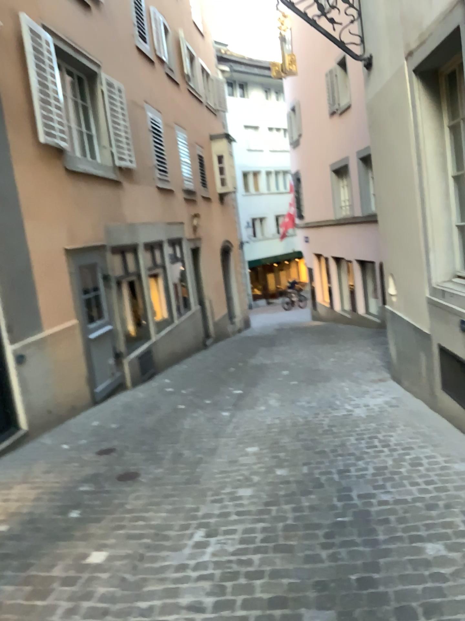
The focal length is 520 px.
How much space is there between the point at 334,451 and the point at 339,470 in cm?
42

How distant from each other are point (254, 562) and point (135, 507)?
113 cm

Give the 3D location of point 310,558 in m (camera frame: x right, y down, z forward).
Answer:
(0.37, 1.19, 2.44)

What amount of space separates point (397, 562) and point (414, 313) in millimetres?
2806

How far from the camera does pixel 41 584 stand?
2512 mm

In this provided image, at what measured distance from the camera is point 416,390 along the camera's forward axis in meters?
4.94

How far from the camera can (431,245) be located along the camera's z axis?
14.1 ft

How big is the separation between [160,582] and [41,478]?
6.46ft

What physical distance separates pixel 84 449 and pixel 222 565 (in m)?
2.55

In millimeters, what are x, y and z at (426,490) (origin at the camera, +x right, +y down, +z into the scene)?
(1134, 1083, 3012)

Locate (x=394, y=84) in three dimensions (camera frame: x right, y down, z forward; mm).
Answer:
(1396, -1867, 4422)

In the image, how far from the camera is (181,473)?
3.87 meters

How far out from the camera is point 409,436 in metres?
3.98

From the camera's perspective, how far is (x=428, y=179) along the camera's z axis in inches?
166

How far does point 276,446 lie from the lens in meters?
4.23

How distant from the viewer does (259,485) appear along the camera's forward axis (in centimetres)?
343

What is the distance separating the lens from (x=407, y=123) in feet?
14.0
